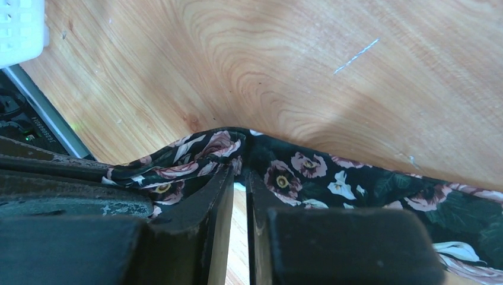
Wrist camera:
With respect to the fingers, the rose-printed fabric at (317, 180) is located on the right.
